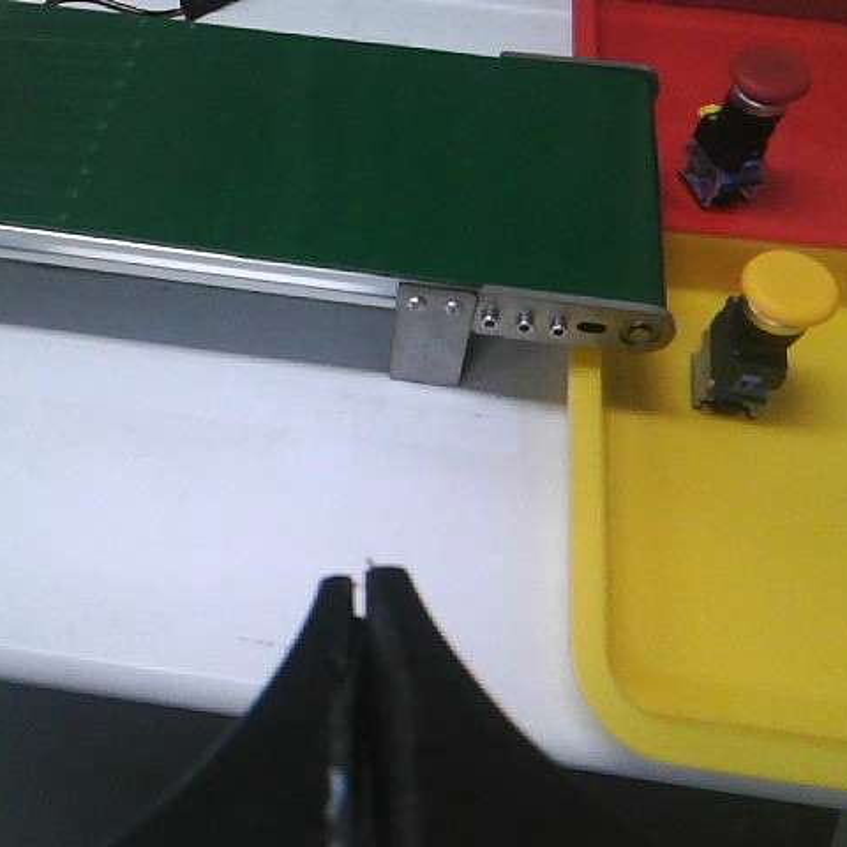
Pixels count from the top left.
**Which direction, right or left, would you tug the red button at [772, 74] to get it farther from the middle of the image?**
right

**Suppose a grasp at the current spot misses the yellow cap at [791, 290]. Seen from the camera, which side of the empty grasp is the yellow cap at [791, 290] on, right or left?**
right

